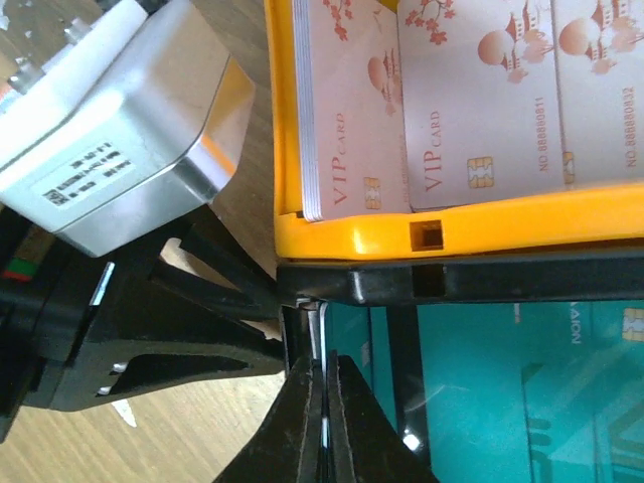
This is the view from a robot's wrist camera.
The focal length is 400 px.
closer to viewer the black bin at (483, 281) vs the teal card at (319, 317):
the black bin
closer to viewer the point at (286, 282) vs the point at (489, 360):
the point at (286, 282)
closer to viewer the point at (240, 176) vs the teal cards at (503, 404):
the teal cards at (503, 404)
